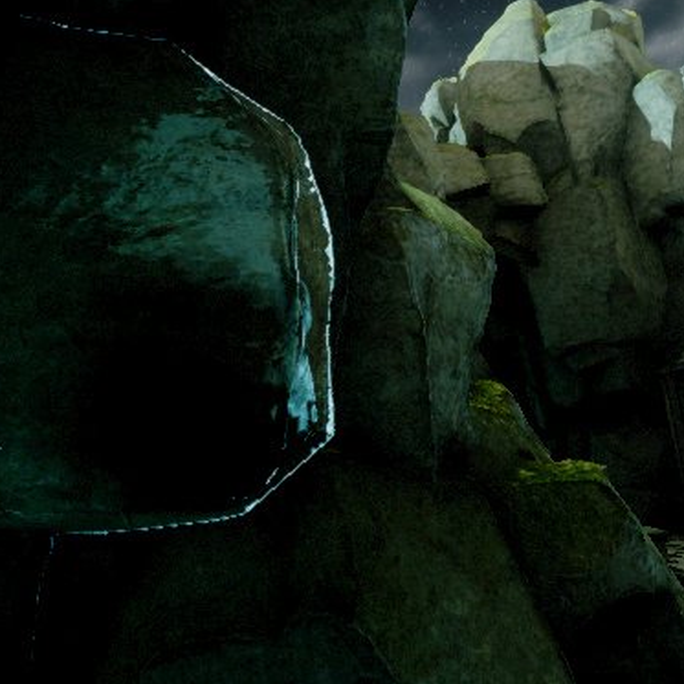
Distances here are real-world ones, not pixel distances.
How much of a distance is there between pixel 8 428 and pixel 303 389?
1.66 metres

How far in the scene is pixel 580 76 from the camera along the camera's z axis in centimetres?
2479

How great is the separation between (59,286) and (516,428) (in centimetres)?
680

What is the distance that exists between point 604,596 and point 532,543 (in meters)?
0.72

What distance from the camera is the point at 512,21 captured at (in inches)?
1134

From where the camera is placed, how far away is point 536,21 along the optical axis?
90.6ft

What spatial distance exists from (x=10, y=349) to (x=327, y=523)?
10.2 ft

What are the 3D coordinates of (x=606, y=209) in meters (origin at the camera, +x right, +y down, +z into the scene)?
(9.74, -5.13, 23.41)

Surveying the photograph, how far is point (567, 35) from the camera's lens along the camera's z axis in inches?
1031

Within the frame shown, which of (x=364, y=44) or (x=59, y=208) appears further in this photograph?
(x=364, y=44)

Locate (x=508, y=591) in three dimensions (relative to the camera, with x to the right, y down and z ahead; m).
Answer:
(1.41, 2.16, 5.76)

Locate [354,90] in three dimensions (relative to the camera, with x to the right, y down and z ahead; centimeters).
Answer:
(11, -235, 531)

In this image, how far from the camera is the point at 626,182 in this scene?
24.3 metres

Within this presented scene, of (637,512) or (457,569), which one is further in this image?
(637,512)

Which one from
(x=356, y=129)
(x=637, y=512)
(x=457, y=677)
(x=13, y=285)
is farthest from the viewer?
(x=637, y=512)

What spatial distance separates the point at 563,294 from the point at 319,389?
22.8 m

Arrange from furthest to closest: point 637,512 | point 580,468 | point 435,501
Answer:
point 637,512
point 580,468
point 435,501

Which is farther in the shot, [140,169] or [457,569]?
[457,569]

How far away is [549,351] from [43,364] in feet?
80.5

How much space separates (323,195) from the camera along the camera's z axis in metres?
5.04

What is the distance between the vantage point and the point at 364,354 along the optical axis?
5971 mm

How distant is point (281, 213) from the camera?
138 inches

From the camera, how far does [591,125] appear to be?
24.5 meters
